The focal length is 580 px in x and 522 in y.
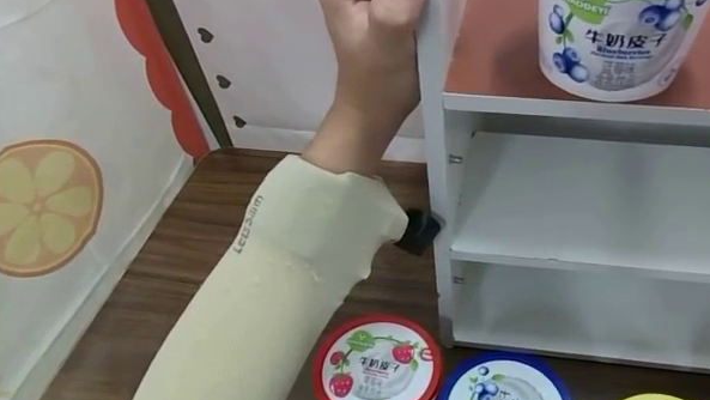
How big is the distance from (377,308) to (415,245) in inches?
8.58

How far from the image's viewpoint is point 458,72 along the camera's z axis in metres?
0.30

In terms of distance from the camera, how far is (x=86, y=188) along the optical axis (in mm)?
588

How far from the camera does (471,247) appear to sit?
1.324 ft

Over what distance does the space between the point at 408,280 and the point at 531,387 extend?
0.672ft

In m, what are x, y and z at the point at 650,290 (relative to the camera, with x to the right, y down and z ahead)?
(0.276, 0.095, 0.511)

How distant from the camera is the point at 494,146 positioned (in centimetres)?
46.9

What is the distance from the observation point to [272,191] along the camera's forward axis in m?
0.32

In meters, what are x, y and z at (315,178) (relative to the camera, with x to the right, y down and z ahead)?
(-0.019, -0.013, 0.311)

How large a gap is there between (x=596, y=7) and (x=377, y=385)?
0.32 meters

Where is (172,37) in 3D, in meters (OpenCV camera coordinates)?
(-0.187, -0.190, 0.649)

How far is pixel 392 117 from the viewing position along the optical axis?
0.32 metres

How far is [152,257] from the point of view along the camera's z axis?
673 mm

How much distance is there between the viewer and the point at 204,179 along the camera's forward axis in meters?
0.74

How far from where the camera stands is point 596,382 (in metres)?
0.49

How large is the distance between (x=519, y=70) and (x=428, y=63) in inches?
2.10
